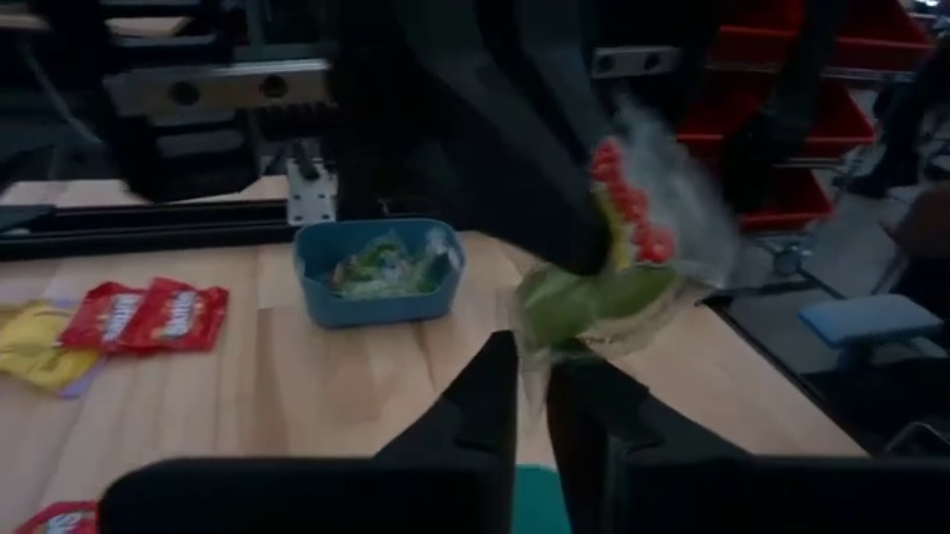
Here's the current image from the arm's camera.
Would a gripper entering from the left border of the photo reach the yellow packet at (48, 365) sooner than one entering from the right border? yes
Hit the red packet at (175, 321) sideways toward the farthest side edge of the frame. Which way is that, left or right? right
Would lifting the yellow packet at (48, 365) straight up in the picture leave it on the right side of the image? no
